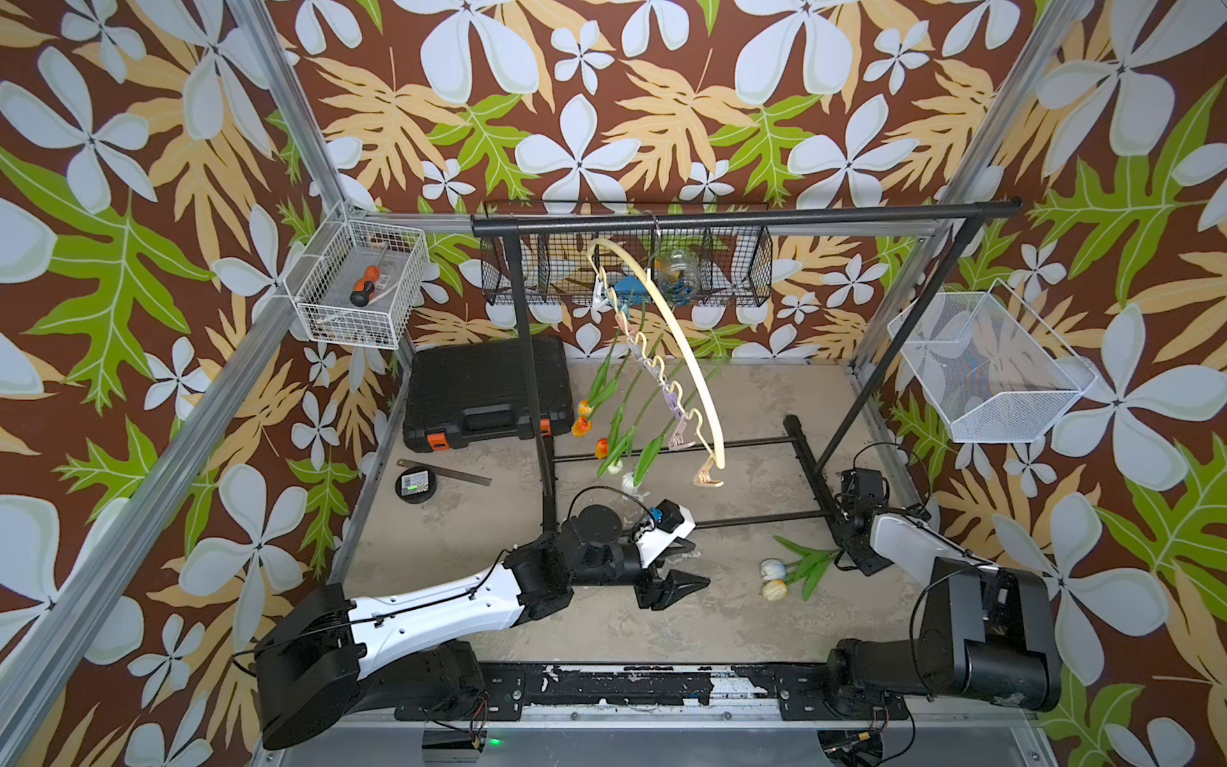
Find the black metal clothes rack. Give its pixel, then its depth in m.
(512, 227), 0.502 m
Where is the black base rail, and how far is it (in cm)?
(568, 691), 76.8 cm
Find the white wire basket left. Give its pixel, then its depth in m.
(356, 284), 0.814 m
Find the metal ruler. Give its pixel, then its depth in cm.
(455, 475), 101.8 cm
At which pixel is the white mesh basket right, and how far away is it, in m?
(994, 371), 0.821 m
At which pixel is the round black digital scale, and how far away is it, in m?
(415, 486), 0.979 m
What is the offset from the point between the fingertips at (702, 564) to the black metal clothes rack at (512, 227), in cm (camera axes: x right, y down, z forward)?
-23.8, -42.1, -18.2
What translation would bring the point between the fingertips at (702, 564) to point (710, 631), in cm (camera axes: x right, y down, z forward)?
4.2, 16.6, 14.4
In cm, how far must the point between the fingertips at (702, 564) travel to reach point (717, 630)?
22.5
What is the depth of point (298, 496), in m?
0.825
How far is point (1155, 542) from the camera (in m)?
0.570
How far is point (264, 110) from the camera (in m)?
0.749
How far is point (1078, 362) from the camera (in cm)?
66.5
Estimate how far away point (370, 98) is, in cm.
78.9
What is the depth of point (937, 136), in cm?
83.9
